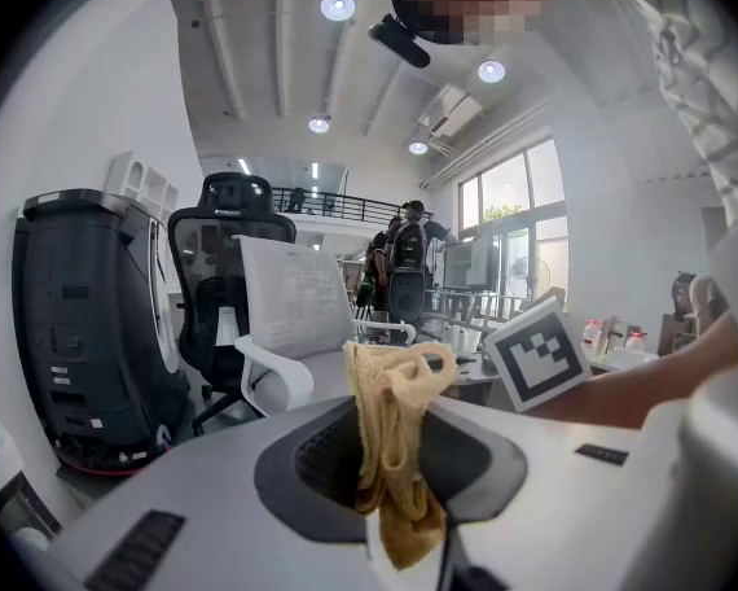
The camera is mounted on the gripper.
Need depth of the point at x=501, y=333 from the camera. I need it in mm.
The z-distance from the camera to the point at x=501, y=333 is 125 mm.

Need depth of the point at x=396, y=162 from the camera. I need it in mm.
The z-distance from the camera to the point at x=396, y=162 is 5750 mm.

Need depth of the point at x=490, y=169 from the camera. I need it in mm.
The z-distance from the camera to the point at x=490, y=169 is 4329 mm.

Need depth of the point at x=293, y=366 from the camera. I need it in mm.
The z-distance from the camera to the point at x=293, y=366 is 338 mm.

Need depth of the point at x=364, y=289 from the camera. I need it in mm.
The z-distance from the camera to the point at x=364, y=289 is 2189 mm.

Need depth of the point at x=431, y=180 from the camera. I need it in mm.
The z-distance from the camera to the point at x=431, y=180 is 5653 mm.

